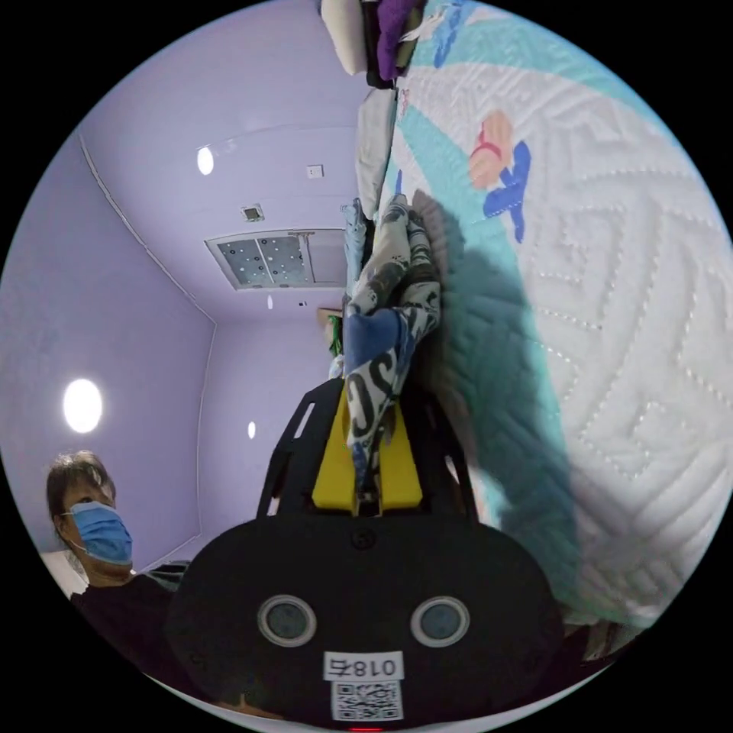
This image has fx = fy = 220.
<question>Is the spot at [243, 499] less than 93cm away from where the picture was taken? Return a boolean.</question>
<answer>false</answer>
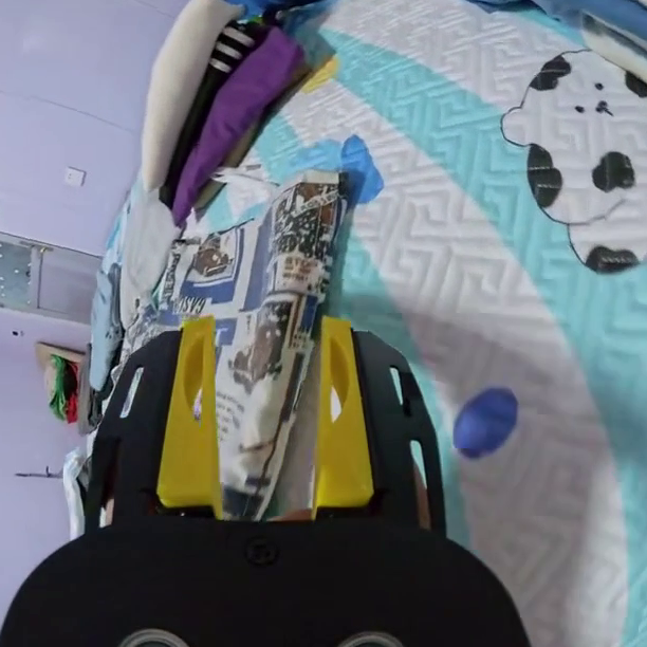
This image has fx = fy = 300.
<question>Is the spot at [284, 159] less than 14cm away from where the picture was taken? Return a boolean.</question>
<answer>false</answer>
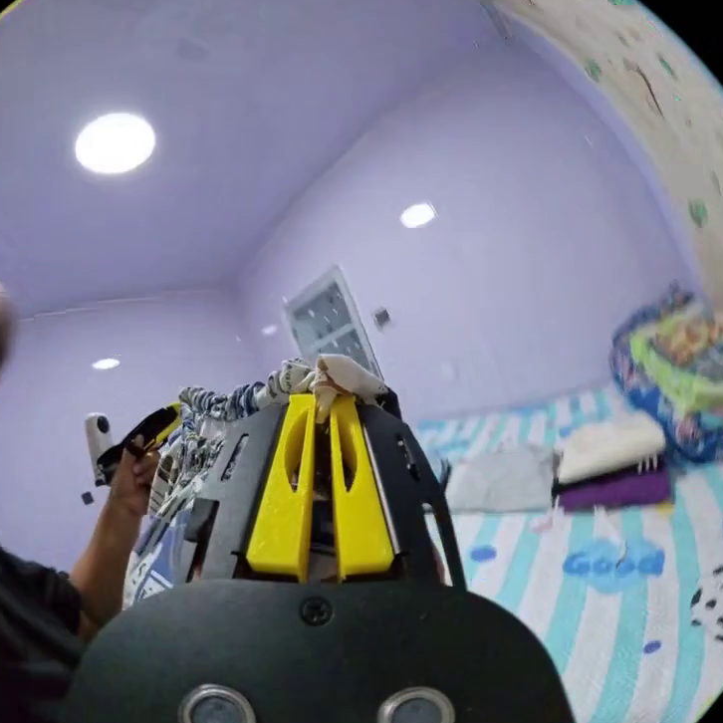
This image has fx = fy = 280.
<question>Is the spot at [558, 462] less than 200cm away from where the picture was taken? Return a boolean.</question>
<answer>true</answer>
